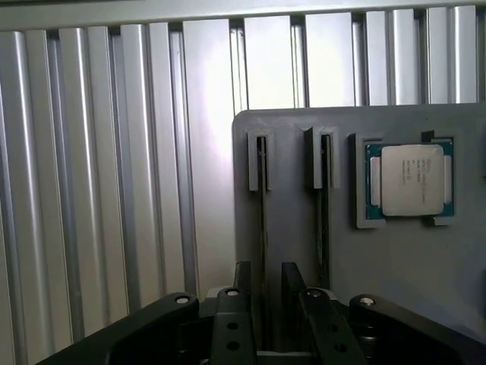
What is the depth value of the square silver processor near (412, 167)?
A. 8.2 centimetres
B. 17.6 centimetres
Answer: B
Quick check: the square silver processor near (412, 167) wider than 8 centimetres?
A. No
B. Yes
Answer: A
